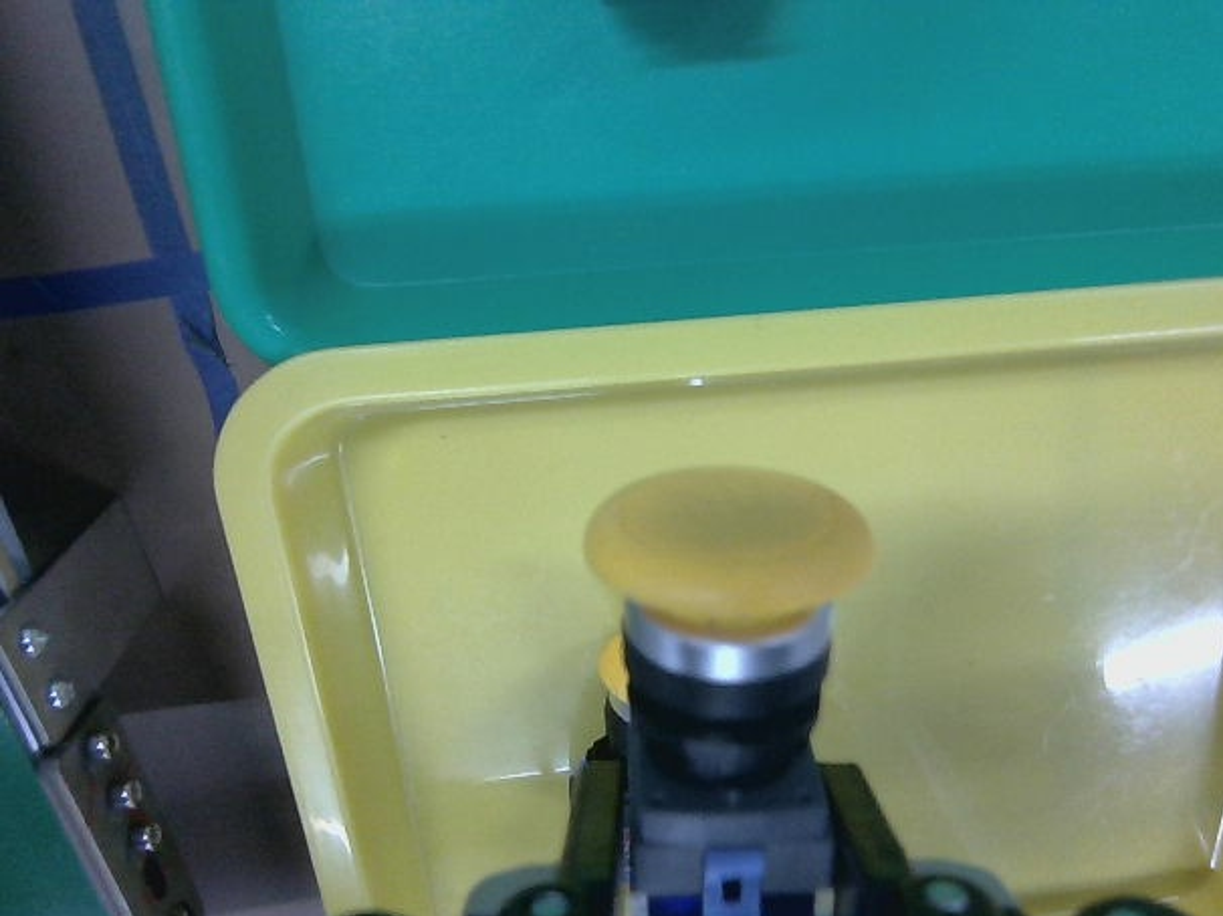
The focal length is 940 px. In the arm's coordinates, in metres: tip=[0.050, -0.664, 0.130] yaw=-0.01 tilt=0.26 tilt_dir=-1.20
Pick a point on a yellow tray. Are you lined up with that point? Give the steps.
Yellow tray: pixel (1060, 676)
Going straight down, the gripper lands at: (719, 822)
Error right in the picture ≈ 0.137 m
Error up in the picture ≈ -0.060 m (measured parallel to the ground, though from here the point appears above the landing spot)
Picture right, in the arm's axes = (cos(yaw), sin(yaw)) = (cos(-0.01), sin(-0.01)) = (1.000, -0.010)
Picture up, in the arm's axes = (-sin(yaw), cos(yaw)) = (0.010, 1.000)
Move = error right * picture right + error up * picture up = 0.137 * (1.000, -0.010) + (-0.060) * (0.010, 1.000) = (0.136, -0.061) m
Target = tip + move = (0.050, -0.664) + (0.136, -0.061) = (0.186, -0.725) m
Distance to move = sqrt(0.136^2 + (-0.061)^2) = 0.149 m
Lined up (within 0.02 m)? 0.149 >= 0.02, so no
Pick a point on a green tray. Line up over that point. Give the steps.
Green tray: pixel (436, 166)
Going straight down, the gripper lands at: (719, 822)
Error right in the picture ≈ -0.050 m
Error up in the picture ≈ 0.106 m
Picture right, in the arm's axes = (cos(yaw), sin(yaw)) = (cos(-0.01), sin(-0.01)) = (1.000, -0.010)
Picture up, in the arm's axes = (-sin(yaw), cos(yaw)) = (0.010, 1.000)
Move = error right * picture right + error up * picture up = -0.050 * (1.000, -0.010) + 0.106 * (0.010, 1.000) = (-0.049, 0.106) m
Target = tip + move = (0.050, -0.664) + (-0.049, 0.106) = (0.001, -0.558) m
Distance to move = sqrt((-0.049)^2 + 0.106^2) = 0.117 m
Already lined up (within 0.02 m)? 0.117 >= 0.02, so no
